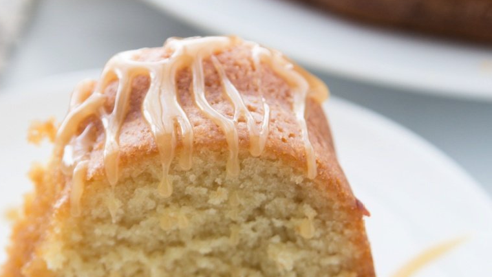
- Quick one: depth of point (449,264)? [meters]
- 0.371 m
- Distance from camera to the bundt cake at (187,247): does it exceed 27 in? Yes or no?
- No
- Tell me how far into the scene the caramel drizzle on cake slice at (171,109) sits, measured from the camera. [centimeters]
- 33.5 cm
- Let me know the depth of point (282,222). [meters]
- 0.341 m
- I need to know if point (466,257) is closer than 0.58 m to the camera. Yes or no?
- Yes
